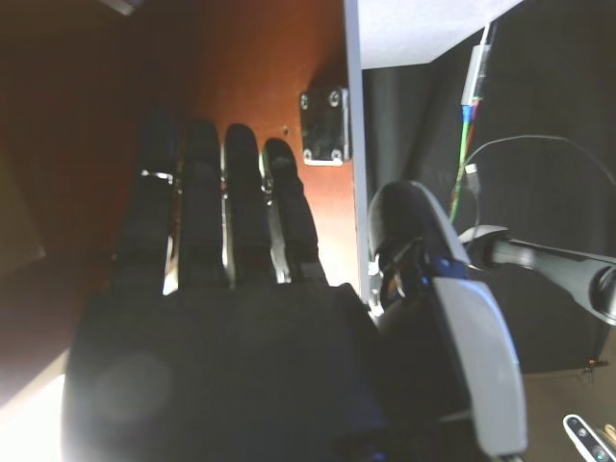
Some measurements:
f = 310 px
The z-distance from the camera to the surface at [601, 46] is 81.5 cm.
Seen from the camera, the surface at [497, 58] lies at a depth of 83.7 cm.
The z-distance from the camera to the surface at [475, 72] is 46.2 cm.
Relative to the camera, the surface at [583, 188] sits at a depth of 95.0 cm.
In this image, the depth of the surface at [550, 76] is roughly 84.4 cm.
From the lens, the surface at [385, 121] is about 87.3 cm away.
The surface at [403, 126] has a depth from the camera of 88.0 cm.
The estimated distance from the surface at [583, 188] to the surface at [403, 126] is 64.1 cm.
